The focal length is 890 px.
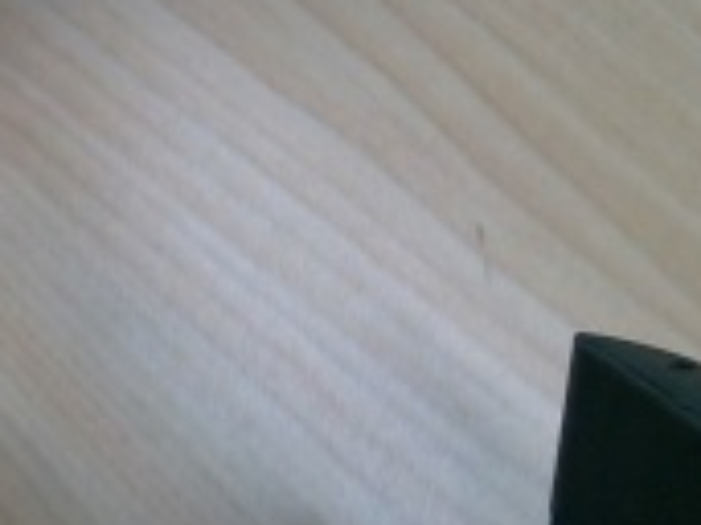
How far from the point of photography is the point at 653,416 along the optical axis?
8.9 cm

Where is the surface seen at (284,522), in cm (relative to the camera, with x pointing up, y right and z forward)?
(-3.6, -0.9, 12.3)

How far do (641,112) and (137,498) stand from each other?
121 millimetres

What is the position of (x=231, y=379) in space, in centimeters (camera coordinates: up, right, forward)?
(-1.7, -1.8, 12.9)

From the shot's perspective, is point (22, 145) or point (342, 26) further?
point (342, 26)

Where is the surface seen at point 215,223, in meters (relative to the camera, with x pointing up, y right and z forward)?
(0.006, -0.022, 0.140)

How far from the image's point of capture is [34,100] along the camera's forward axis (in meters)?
0.14

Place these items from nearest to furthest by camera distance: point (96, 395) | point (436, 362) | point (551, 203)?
point (96, 395) < point (436, 362) < point (551, 203)

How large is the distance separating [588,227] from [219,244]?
6.6cm

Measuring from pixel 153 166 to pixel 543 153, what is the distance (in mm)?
71

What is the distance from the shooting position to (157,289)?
0.13 m

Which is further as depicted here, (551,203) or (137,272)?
(551,203)

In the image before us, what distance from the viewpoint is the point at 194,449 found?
0.12 metres

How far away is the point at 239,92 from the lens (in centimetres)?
15.3

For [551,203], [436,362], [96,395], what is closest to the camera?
[96,395]

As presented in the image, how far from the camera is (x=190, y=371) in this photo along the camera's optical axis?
0.13 meters

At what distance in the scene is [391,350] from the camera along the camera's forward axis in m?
0.14

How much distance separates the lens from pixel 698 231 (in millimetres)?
175

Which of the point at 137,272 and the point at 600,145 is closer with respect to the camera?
the point at 137,272

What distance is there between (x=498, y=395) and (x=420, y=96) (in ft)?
0.18

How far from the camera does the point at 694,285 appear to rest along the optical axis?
169 mm

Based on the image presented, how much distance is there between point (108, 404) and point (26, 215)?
32 mm

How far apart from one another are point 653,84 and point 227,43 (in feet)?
0.28
